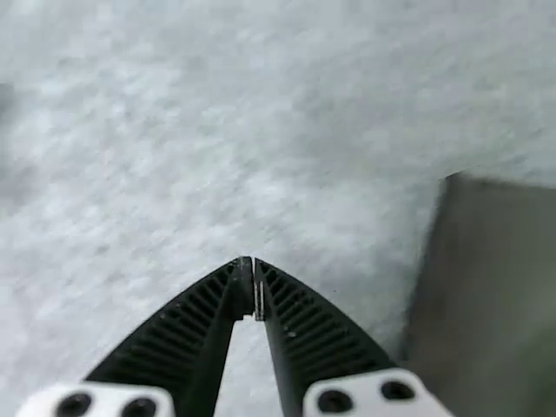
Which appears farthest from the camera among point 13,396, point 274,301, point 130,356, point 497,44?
point 13,396

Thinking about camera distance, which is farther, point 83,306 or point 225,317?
point 83,306

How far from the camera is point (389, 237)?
7.14 inches

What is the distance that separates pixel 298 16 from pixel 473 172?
9.7cm

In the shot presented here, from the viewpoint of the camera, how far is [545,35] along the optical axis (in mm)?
150

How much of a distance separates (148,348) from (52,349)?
150mm

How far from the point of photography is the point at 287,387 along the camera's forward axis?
0.083 metres

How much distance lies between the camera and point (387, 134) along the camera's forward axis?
0.538ft

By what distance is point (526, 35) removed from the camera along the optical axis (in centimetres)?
15.0

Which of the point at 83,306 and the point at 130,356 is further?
the point at 83,306

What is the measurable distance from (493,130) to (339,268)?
8.8cm

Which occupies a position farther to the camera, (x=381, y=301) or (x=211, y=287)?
(x=381, y=301)

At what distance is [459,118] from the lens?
16.2cm

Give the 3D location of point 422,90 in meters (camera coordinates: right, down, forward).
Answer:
(0.062, -0.045, 0.158)

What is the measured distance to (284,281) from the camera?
117mm

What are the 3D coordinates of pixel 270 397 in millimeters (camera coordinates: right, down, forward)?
(2, 101, 208)

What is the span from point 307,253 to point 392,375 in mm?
108

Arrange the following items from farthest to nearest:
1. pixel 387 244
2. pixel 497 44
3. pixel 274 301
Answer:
pixel 387 244, pixel 497 44, pixel 274 301

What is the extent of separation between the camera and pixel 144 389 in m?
0.073

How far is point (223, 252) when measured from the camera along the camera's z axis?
7.25 inches

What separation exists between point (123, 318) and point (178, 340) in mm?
121

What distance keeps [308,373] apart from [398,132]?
0.114 m

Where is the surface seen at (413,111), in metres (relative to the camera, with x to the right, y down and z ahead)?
(0.059, -0.037, 0.161)
